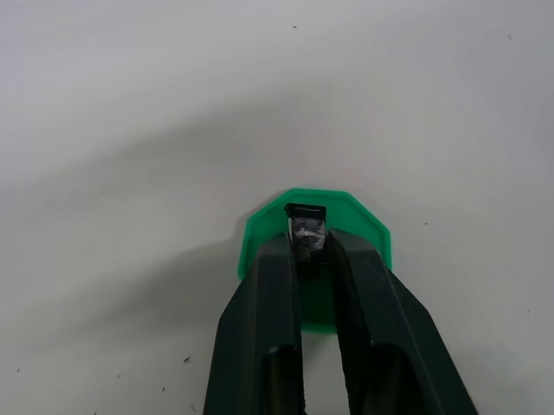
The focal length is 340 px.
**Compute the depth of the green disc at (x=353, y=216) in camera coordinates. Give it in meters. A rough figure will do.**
About 0.11 m.

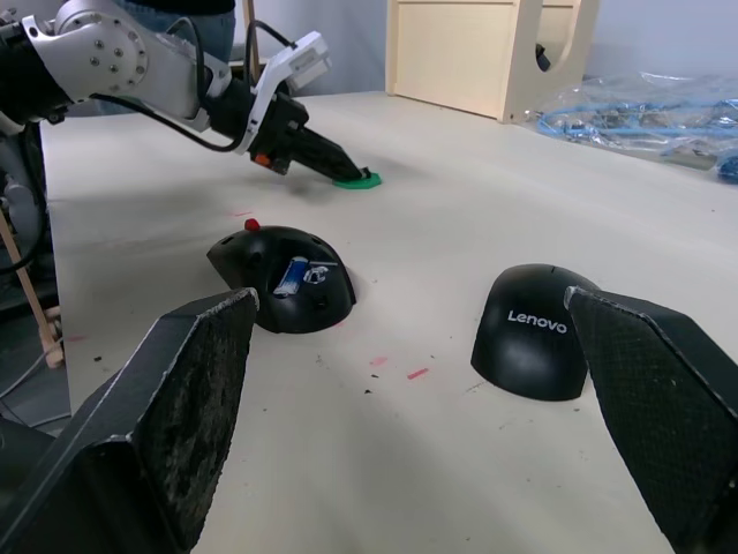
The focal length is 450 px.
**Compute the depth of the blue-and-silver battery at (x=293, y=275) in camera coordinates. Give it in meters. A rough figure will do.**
About 0.24 m.

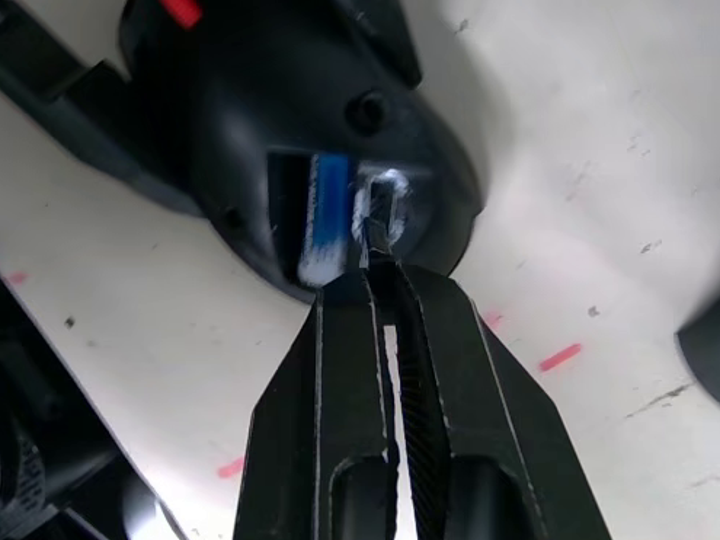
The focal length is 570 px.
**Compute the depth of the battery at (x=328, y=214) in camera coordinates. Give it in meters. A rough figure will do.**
About 0.13 m.

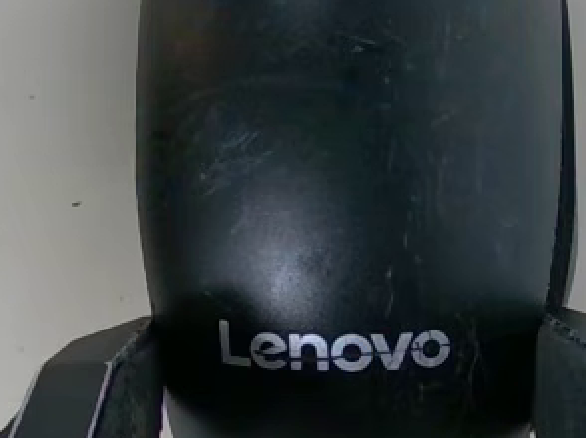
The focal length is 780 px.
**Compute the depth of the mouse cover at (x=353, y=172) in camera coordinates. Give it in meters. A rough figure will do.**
About 0.09 m.

